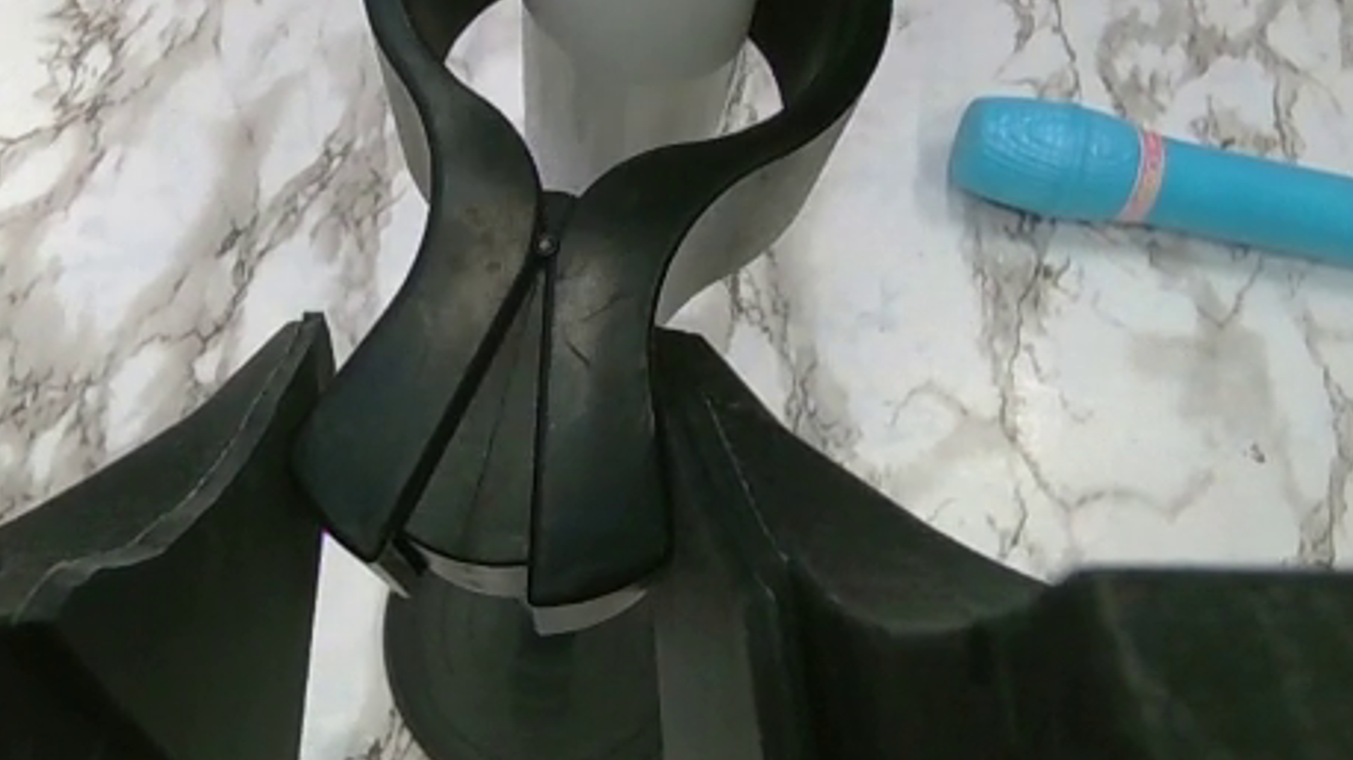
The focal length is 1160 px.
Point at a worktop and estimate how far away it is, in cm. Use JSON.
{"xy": [48, 86], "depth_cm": 49.9}
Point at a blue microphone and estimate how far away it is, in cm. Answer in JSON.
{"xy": [1227, 187], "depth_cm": 43.1}
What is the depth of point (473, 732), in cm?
36.8
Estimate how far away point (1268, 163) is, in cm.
43.6
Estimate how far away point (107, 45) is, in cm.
50.8
